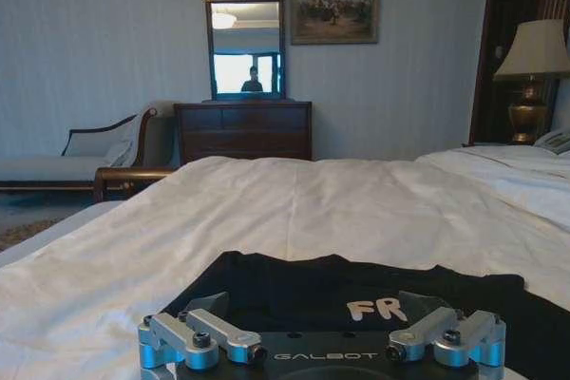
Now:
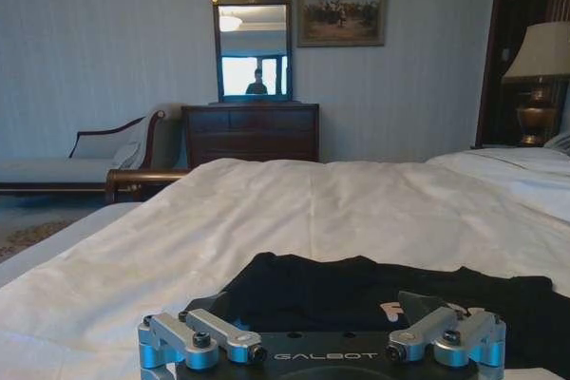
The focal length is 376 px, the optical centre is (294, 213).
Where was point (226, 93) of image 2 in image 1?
[219, 91]
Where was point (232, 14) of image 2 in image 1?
[226, 11]
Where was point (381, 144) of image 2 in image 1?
[374, 142]
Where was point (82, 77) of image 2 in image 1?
[74, 74]
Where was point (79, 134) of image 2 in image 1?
[71, 132]
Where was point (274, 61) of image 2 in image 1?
[270, 58]
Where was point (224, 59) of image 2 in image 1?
[217, 56]
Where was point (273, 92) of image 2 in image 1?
[268, 90]
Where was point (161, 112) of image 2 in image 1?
[152, 110]
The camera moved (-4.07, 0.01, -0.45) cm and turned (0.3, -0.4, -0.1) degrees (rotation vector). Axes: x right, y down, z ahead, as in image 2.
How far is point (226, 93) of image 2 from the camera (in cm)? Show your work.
Same point in image 1: (219, 91)
Lens distortion: small
Without the rotation = (219, 91) rotated by (-0.3, 0.4, 0.1) degrees = (222, 93)
Disparity in x = 222 - 226 = -4 px, too small to triangulate
Depth ≈ 356.6 cm
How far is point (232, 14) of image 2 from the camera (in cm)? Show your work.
Same point in image 1: (226, 11)
Lens distortion: small
Without the rotation = (226, 11) rotated by (-0.3, 0.4, 0.1) degrees = (229, 14)
Disparity in x = 229 - 232 = -3 px, too small to triangulate
Depth ≈ 336.6 cm
